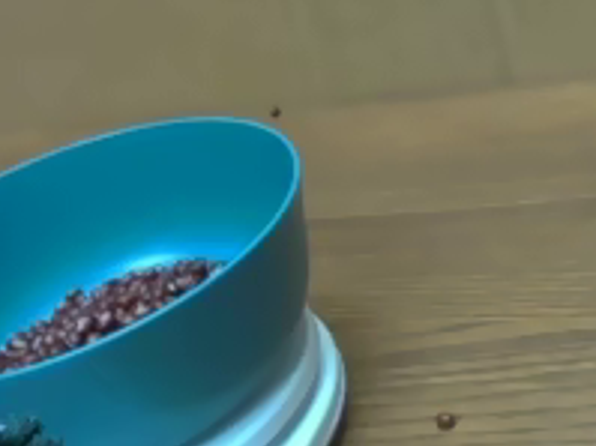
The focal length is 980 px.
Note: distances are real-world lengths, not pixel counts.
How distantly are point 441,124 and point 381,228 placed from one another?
0.399ft

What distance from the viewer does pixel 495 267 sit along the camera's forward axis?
456 mm

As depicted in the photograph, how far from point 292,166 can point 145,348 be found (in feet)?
0.31

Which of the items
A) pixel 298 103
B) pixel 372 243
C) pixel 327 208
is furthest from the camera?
pixel 298 103

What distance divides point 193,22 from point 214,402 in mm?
423

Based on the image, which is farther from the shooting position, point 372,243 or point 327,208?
point 327,208

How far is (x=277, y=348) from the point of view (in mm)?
353

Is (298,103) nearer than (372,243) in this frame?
No

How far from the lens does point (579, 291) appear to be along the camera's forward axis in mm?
420

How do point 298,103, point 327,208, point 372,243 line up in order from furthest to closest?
point 298,103, point 327,208, point 372,243

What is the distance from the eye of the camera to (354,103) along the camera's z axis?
0.68 meters

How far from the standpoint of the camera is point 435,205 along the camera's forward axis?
1.719 ft

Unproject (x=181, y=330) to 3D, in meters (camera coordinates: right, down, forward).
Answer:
(-0.033, 0.032, 0.314)

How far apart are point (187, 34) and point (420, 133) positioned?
0.20m

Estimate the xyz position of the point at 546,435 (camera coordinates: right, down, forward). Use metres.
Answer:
(0.091, 0.078, 0.355)

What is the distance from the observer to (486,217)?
0.50m

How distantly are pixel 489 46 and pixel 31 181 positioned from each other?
31.3cm

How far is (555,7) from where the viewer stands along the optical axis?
1.946ft

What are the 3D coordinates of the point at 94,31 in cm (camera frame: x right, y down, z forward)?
(-14.4, -14.1, 74.6)

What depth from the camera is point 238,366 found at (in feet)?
1.11

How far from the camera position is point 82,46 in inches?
29.80

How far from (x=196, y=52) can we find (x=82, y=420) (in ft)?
1.45
